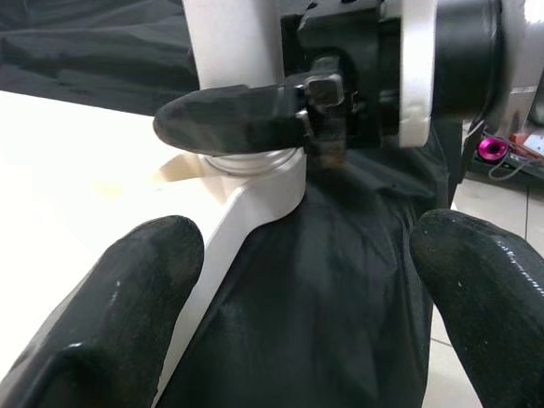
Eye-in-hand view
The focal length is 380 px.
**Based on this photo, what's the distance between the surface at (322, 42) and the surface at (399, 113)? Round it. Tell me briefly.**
roughly 3 cm

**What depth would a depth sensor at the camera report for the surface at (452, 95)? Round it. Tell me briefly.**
That's 12 cm.

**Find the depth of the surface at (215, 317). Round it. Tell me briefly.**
Approximately 15 cm.

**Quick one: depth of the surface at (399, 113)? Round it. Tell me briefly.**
Maybe 12 cm.

